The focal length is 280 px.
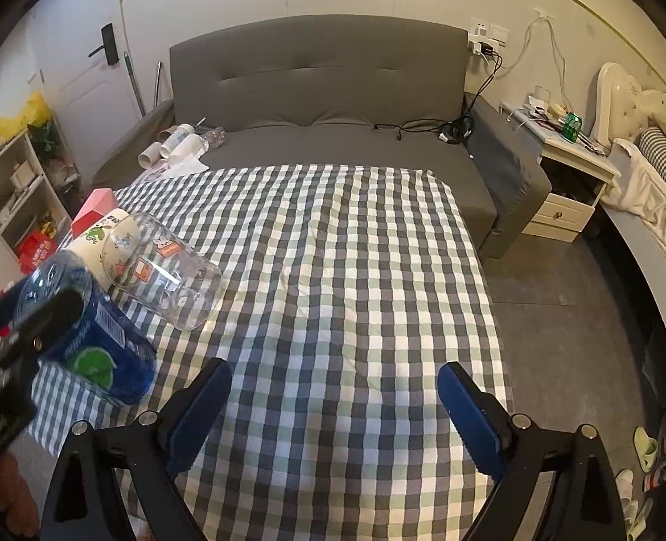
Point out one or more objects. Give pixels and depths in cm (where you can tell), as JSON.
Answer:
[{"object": "grey sofa", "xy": [326, 133], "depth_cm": 85.5}, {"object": "white paper cup", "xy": [95, 244]}, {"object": "clear glass cup", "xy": [166, 276]}, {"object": "nightstand", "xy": [567, 173]}]

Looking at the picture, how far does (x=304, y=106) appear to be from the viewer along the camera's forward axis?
2.897 feet

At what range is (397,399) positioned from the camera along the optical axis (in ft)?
0.525

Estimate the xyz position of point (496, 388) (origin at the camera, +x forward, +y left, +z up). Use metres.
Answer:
(0.157, -0.117, -0.083)

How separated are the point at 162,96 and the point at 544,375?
1877 millimetres

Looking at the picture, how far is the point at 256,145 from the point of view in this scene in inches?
32.63

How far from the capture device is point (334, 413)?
0.508 feet

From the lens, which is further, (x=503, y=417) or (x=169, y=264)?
(x=169, y=264)

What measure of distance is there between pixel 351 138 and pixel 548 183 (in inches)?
23.88

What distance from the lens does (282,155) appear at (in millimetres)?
769

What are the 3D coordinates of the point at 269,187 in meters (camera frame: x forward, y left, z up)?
(0.304, 0.074, 0.097)

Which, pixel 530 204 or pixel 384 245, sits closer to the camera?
pixel 384 245

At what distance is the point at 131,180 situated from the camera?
0.777 meters

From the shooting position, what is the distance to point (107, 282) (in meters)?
0.201

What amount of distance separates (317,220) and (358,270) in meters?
0.070

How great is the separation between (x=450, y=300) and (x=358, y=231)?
0.106 meters

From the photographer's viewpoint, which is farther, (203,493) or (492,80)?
(492,80)

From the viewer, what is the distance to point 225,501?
4.53 inches
